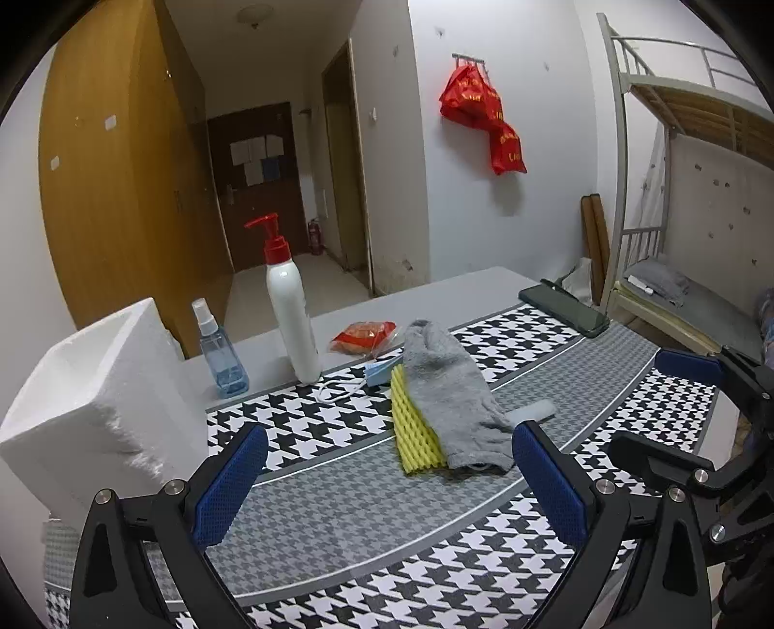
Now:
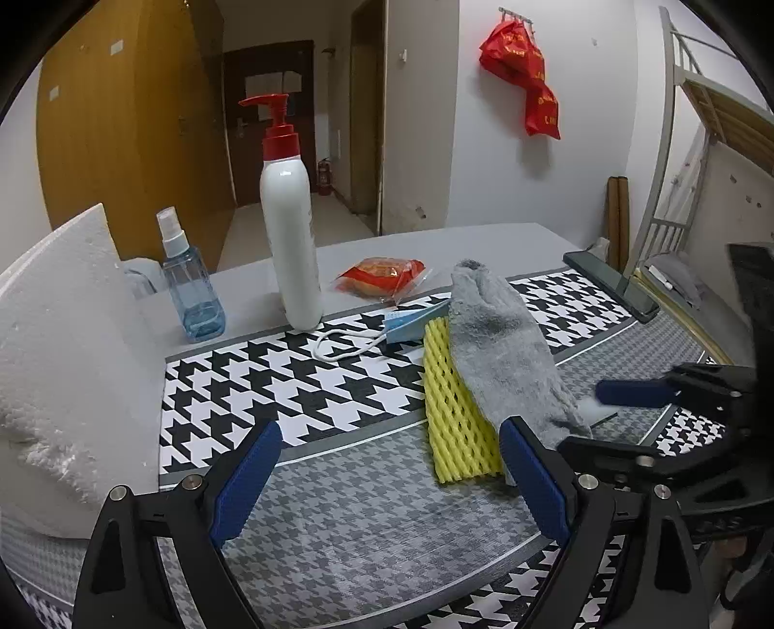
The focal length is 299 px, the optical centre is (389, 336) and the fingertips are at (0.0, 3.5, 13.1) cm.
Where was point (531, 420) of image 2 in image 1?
[466, 424]
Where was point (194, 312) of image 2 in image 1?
[224, 374]
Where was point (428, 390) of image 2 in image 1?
[394, 414]
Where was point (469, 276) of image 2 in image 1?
[418, 332]
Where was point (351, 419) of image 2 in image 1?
[346, 439]
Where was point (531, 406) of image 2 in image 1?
[464, 415]
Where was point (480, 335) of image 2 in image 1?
[426, 372]
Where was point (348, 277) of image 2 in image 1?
[338, 340]
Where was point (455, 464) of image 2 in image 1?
[414, 459]
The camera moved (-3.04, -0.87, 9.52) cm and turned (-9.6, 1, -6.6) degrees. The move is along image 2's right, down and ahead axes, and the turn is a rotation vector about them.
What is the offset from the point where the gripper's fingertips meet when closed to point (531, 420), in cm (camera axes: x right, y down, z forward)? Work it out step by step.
Same point in image 1: (466, 424)
Lens distortion: too large to triangulate
Depth by eye ~ 15.7 cm
Right of the camera ~ 8.4 cm
Down from the camera ~ 4.9 cm
From the fingertips = (right, down, depth) - fingertips = (8.4, 4.9, 15.7) - (0.0, 3.5, 13.1) = (8.4, 1.4, 2.6) cm
Between the fingers? no
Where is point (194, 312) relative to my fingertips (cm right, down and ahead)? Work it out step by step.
Same point in image 1: (224, 374)
Lens distortion: too large to triangulate
Depth by eye ~ 23.2 cm
Right of the camera ~ -17.9 cm
Down from the camera ~ -2.3 cm
From the fingertips = (right, down, depth) - fingertips = (-17.9, -2.3, 23.2) - (0.0, 3.5, 13.1) = (-17.9, -5.8, 10.1) cm
Between the fingers? no
